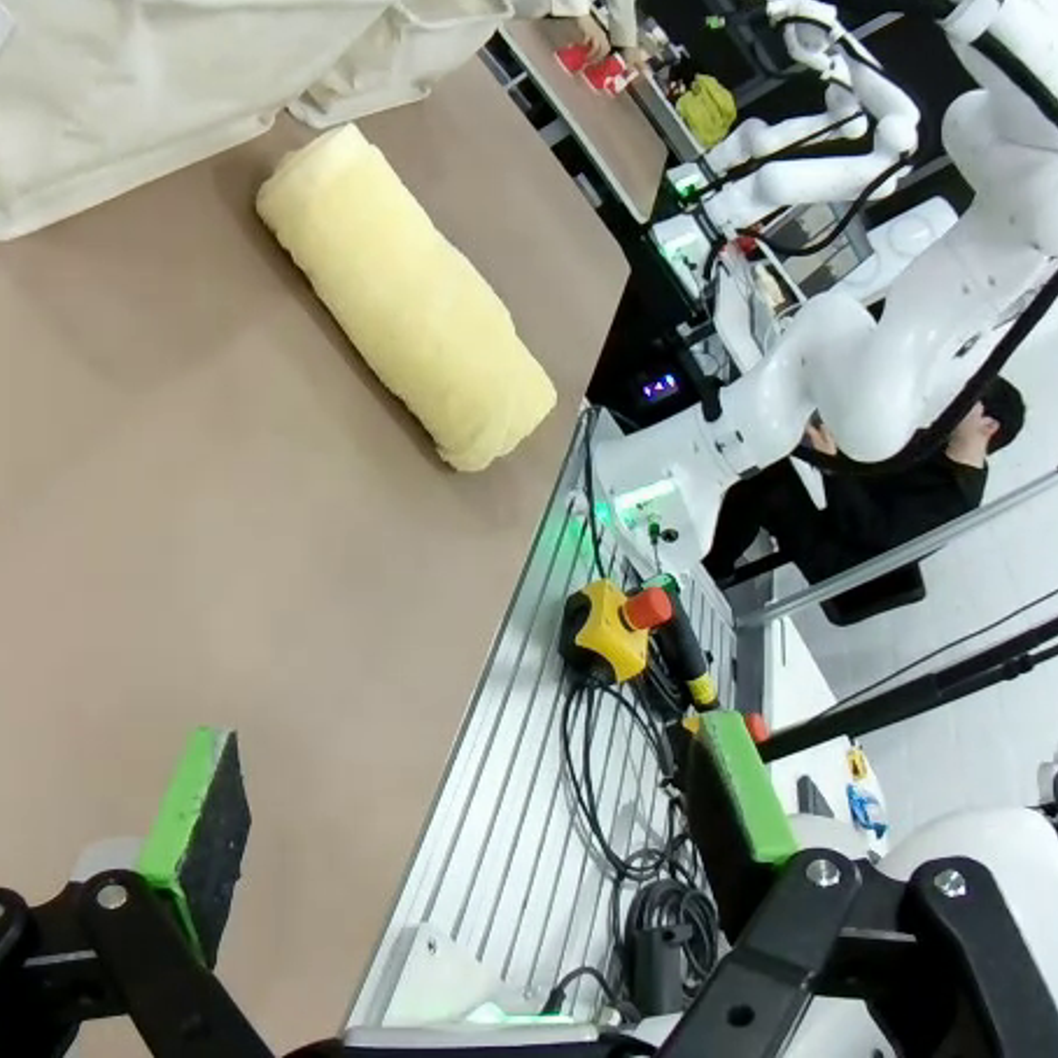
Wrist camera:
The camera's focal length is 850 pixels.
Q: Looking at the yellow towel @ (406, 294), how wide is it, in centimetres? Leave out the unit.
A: 8.1
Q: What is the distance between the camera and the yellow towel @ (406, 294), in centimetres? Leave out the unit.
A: 45.7
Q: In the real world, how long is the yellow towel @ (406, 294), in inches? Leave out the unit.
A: 8.3
